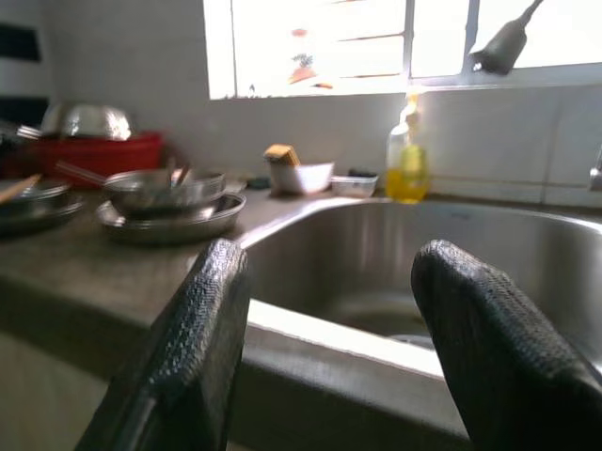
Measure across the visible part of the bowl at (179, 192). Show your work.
Real span ≈ 13.2 cm
Edges: (109, 196), (223, 190)
Span in pixels = √((223 - 109)² + (196 - 190)²) = 114 px
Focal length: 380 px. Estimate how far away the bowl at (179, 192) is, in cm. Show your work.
Depth = focal length × real span / span in pixels = 380 × 13.2 / 114 = 44.0 cm
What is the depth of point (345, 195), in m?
0.69
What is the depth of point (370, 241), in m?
0.66
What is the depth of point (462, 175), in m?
0.67
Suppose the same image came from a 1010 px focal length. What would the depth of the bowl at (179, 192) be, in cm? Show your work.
Depth = focal length × real span / span in pixels = 1010 × 13.2 / 114 = 116.9 cm
